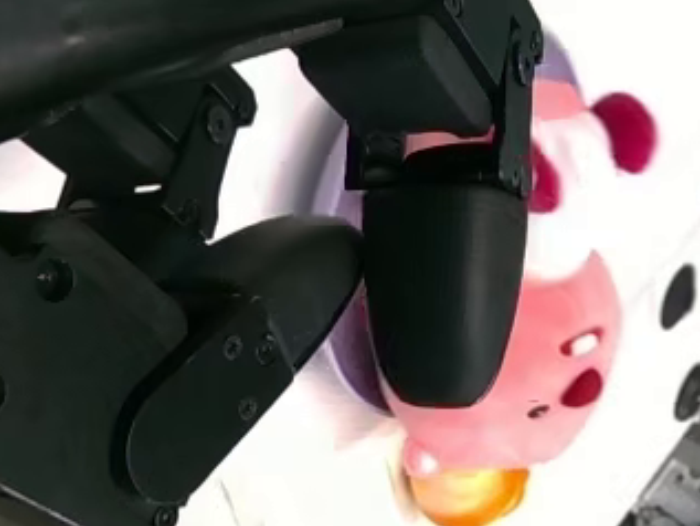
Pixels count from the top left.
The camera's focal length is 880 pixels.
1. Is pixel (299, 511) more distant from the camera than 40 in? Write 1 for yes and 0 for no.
0
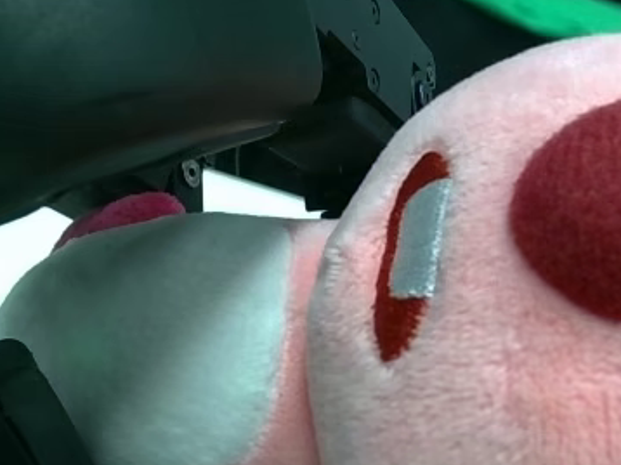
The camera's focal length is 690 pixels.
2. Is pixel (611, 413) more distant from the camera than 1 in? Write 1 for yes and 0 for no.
1
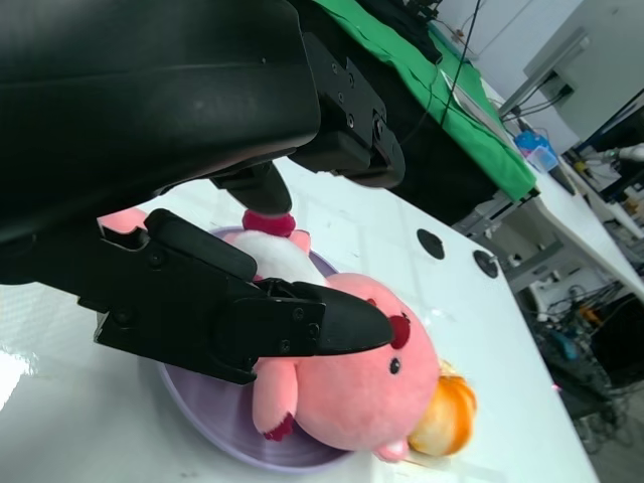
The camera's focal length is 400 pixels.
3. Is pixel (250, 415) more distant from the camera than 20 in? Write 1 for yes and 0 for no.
0
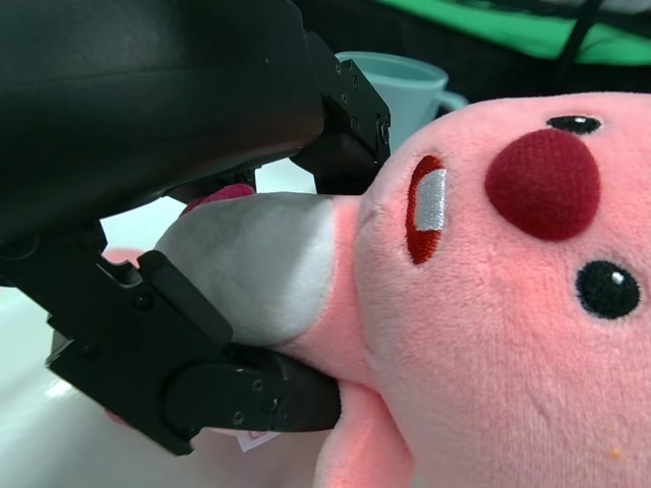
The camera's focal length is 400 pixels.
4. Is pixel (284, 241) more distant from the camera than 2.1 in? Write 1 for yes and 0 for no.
1
